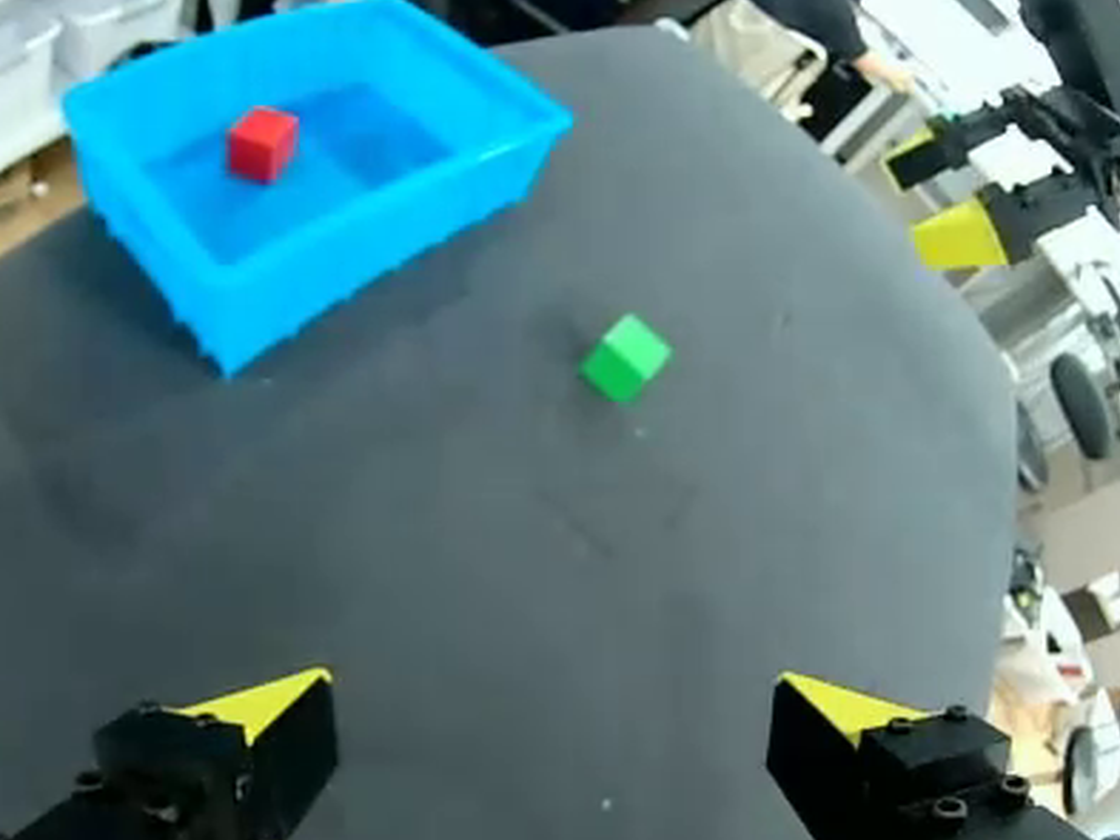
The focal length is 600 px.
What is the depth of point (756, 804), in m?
0.254
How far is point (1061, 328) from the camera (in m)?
1.810
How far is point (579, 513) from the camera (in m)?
0.281
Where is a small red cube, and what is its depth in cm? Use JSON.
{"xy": [263, 135], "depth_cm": 25.6}
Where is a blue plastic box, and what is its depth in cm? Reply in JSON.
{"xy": [428, 135], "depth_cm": 34.6}
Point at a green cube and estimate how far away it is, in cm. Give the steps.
Location: (631, 354)
Endpoints: (597, 388), (653, 332)
Size in pixels = √((653 - 597)² + (388 - 332)²) = 79 px
Physical size ≈ 4.2 cm
Distance from the camera = focal length · physical size / size in pixels = 600 · 4.2 / 79 = 31.9 cm
